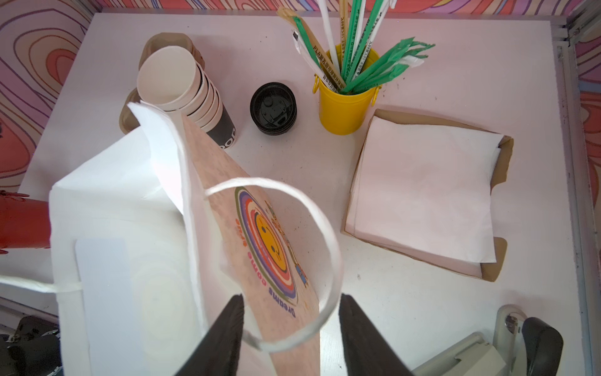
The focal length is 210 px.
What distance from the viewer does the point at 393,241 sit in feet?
1.074

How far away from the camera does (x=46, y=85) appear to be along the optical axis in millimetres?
565

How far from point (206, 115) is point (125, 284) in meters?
0.243

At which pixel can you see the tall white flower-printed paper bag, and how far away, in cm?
[130,211], 20.3 cm

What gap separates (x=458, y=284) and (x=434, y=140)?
223 millimetres

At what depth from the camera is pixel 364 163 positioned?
1.218ft

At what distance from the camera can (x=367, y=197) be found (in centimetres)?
35.5

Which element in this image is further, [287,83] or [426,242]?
[287,83]

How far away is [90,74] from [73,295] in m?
0.659

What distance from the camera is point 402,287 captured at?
1.147ft

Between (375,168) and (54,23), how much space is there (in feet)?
2.914

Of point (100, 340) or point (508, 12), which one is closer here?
point (100, 340)

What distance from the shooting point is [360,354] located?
0.227 feet

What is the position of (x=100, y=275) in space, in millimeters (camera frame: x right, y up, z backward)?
(-148, -64, -164)

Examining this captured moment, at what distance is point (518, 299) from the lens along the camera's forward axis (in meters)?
0.325

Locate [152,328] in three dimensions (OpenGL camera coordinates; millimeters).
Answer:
(-119, -114, -182)

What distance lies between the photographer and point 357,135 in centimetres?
42.4

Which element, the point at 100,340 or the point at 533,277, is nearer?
the point at 100,340
